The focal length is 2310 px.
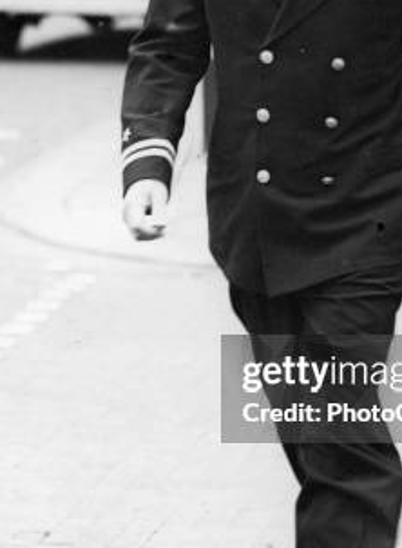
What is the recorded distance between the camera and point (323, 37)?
4.61 m

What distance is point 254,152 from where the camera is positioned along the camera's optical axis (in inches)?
184

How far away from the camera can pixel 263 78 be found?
15.2 feet

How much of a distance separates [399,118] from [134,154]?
0.55m

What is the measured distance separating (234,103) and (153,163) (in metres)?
0.22

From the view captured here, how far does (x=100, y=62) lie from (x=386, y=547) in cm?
1562

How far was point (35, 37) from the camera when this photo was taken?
21.8m

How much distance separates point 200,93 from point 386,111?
10478 millimetres

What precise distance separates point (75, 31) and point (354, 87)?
17.6m

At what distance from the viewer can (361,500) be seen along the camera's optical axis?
459 centimetres

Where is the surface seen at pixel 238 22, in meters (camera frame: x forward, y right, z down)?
(4.68, 0.08, -0.51)

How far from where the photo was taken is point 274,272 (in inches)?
183

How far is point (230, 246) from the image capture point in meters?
4.75

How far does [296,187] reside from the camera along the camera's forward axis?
465cm

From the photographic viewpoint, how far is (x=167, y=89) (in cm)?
484

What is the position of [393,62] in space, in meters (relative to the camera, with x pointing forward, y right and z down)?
(4.68, 0.39, -0.43)

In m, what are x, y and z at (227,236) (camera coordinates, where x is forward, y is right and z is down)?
(4.76, 0.05, -0.08)

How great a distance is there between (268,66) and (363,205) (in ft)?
1.11
